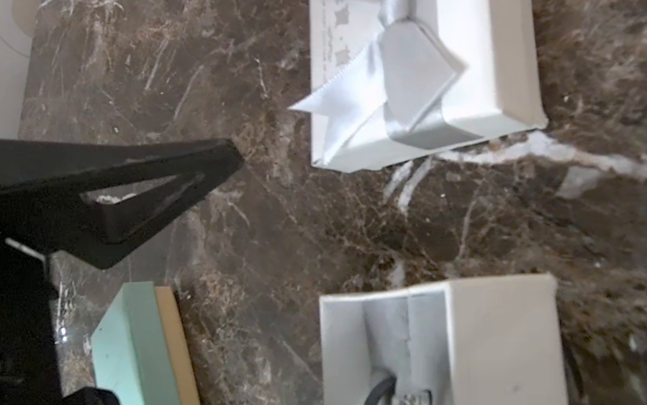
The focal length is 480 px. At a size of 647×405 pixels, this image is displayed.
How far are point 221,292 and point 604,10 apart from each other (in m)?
0.216

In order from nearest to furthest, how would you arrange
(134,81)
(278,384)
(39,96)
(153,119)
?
1. (278,384)
2. (153,119)
3. (134,81)
4. (39,96)

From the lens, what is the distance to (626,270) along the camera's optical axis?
11.9 cm

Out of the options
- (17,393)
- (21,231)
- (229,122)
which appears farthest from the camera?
(229,122)

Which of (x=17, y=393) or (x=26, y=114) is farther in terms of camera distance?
(x=26, y=114)

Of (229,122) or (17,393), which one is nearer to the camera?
(17,393)

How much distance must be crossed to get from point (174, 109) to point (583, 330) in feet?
0.912

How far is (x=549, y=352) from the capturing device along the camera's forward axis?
0.381 feet

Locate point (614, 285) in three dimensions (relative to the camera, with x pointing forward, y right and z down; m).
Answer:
(0.121, 0.080, 0.021)

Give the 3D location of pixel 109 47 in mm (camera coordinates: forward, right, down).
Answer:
(428, -168, -118)

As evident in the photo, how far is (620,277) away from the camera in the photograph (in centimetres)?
12.0

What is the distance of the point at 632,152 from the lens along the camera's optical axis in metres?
0.120

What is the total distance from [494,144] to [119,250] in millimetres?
152

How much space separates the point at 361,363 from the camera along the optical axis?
0.151m

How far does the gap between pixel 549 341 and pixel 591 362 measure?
0.019 metres

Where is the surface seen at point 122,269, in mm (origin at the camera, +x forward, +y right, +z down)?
(366, -134, 42)

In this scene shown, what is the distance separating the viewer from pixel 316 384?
208mm

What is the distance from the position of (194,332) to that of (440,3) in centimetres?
22.0

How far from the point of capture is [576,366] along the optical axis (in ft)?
0.417

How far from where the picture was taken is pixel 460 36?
0.122 meters

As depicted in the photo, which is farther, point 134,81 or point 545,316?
point 134,81

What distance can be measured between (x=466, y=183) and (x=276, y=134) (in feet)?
0.375

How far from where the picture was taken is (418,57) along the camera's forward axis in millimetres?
129
